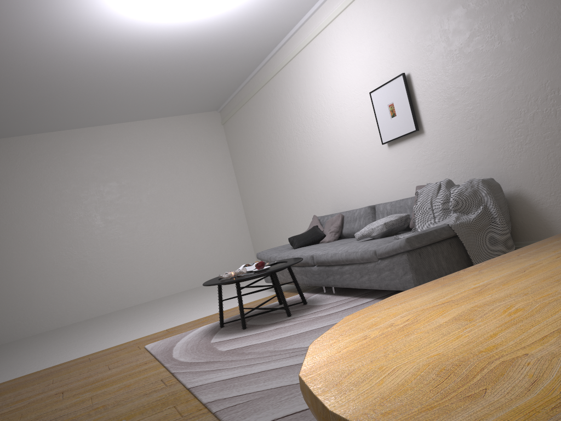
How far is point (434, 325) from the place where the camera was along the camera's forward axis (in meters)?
0.33

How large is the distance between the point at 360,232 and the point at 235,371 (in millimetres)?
1968

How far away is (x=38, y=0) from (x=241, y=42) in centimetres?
262

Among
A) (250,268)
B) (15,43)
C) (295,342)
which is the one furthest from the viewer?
(15,43)

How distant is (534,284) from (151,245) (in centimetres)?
883

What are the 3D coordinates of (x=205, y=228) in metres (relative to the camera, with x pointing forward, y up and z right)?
(9.17, -0.34, -1.78)

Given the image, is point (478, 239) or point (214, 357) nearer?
point (214, 357)

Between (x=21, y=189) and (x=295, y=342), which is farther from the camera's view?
(x=21, y=189)

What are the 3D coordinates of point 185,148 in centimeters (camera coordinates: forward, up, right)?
(918, 118, -216)

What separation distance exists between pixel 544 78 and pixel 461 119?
85 centimetres

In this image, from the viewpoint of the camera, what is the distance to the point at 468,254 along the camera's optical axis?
3601 mm

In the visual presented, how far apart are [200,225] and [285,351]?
6.32 m

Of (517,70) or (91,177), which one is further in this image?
(91,177)

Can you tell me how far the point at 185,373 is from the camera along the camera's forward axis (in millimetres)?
3172

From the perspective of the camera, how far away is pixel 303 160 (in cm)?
693

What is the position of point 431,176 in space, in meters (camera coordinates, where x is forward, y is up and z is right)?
(4.71, 0.34, 1.28)

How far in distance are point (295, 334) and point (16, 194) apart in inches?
254

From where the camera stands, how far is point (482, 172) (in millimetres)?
4160

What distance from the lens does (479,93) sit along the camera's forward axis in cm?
401

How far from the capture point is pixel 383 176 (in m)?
5.39

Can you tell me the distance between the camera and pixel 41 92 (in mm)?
6355

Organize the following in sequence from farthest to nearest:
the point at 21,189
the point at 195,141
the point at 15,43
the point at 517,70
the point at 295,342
the point at 195,141
the point at 21,189
the point at 15,43
the point at 517,70
the point at 295,342

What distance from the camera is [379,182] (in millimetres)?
5473
